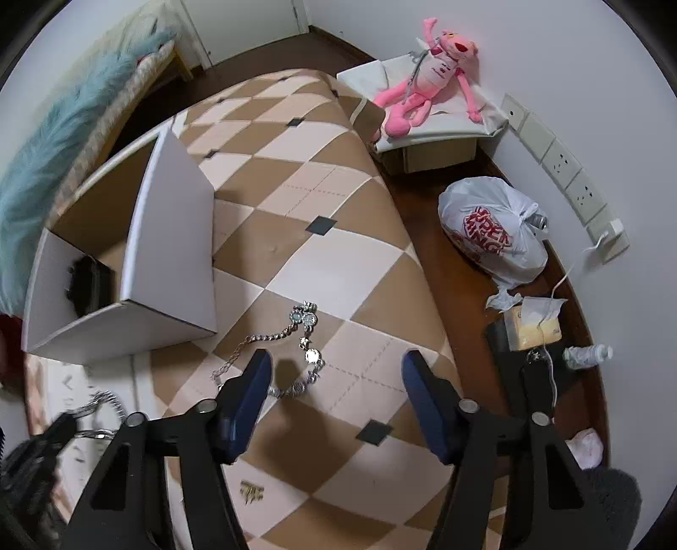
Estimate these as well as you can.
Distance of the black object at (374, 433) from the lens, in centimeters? About 11 cm.
